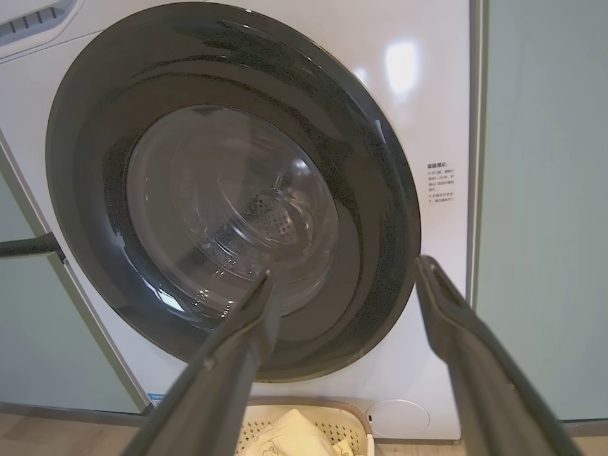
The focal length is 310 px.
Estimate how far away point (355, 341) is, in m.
0.407
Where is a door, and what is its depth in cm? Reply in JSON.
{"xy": [93, 158], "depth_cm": 36.8}
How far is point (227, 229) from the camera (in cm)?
43.3
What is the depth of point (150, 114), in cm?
34.8
